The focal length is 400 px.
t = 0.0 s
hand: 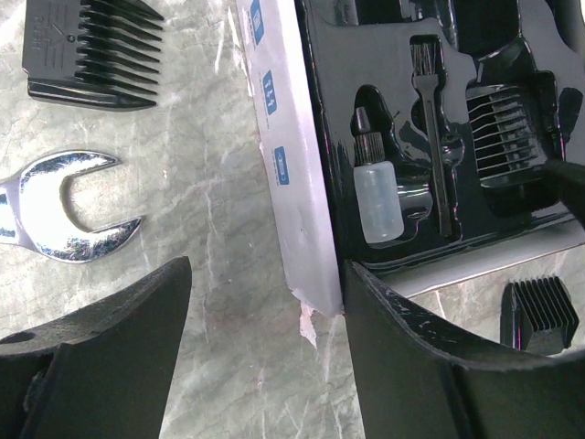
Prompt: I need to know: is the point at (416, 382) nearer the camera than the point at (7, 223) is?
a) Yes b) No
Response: a)

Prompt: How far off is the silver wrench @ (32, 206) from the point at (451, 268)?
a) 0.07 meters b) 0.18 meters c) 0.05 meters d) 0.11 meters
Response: b)

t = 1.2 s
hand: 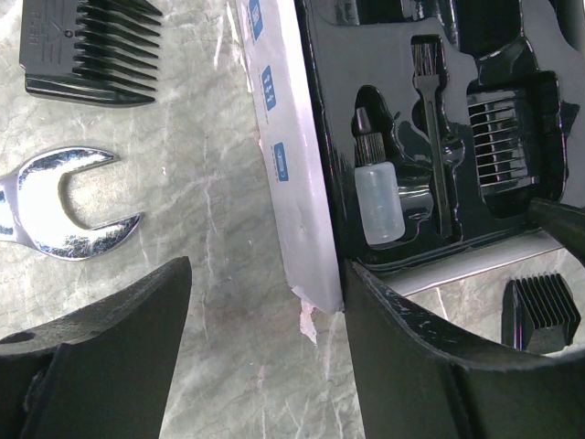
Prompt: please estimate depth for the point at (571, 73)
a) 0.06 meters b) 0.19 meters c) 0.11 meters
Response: b)

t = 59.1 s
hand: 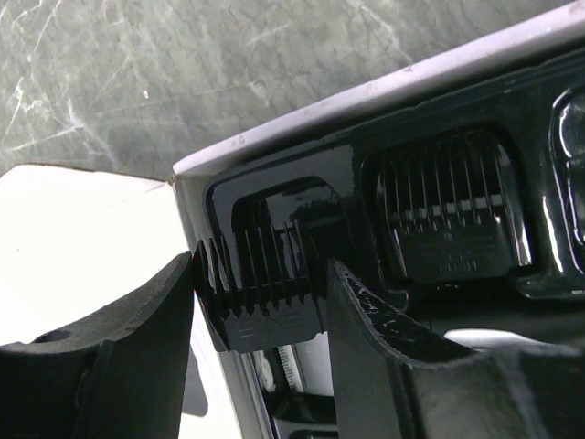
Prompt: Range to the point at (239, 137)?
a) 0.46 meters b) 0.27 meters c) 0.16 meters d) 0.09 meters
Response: c)

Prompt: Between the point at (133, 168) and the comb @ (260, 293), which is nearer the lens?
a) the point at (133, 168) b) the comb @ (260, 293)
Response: b)

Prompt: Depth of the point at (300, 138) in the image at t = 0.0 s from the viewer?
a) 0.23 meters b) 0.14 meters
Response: b)

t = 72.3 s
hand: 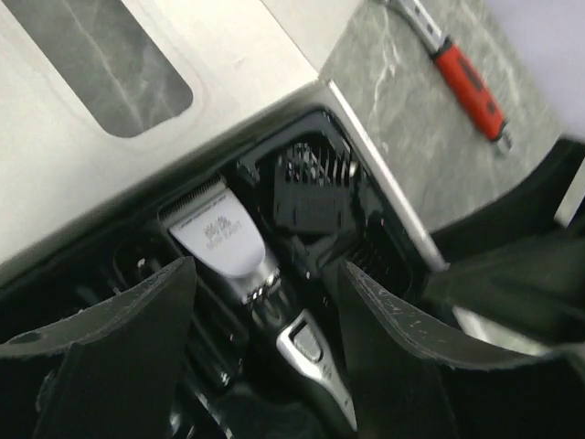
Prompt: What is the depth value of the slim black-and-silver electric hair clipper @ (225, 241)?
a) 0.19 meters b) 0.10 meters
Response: a)

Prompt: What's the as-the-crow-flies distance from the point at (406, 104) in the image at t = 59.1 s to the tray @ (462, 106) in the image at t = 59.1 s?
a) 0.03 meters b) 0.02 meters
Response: b)

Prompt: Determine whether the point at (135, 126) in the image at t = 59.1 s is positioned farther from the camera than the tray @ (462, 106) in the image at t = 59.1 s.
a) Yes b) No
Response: a)

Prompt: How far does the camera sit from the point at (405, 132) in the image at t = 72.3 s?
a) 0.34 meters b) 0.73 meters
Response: a)

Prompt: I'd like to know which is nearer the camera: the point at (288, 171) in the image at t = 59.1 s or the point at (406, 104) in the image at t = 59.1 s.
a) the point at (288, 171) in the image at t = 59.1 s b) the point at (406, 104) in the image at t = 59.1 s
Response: b)

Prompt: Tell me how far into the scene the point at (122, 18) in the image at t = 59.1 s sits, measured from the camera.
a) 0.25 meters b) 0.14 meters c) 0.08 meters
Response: a)

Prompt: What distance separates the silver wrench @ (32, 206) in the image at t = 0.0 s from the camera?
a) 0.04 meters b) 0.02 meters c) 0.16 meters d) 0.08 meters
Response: c)

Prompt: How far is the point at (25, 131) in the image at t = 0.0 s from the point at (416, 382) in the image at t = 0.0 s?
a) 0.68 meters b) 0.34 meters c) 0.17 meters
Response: c)

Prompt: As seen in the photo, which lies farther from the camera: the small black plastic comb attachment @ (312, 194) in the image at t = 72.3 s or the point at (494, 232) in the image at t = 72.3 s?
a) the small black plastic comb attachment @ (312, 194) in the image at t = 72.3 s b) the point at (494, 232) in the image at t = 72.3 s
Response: b)

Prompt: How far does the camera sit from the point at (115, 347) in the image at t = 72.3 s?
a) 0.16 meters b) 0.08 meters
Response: b)

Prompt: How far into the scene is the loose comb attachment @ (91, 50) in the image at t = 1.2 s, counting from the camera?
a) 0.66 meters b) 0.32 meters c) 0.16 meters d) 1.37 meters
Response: c)

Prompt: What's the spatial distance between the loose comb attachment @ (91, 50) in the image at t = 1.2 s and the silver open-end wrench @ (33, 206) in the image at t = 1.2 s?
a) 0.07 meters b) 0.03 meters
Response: a)

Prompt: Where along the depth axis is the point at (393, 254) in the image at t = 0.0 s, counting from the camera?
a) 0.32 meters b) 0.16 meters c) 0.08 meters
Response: b)

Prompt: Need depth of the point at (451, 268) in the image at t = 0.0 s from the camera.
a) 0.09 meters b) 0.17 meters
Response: b)

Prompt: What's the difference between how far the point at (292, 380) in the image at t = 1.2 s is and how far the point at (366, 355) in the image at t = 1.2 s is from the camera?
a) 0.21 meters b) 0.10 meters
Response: b)

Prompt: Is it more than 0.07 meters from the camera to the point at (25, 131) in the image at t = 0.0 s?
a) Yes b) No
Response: a)

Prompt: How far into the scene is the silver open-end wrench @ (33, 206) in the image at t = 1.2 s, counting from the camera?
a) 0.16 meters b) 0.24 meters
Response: a)

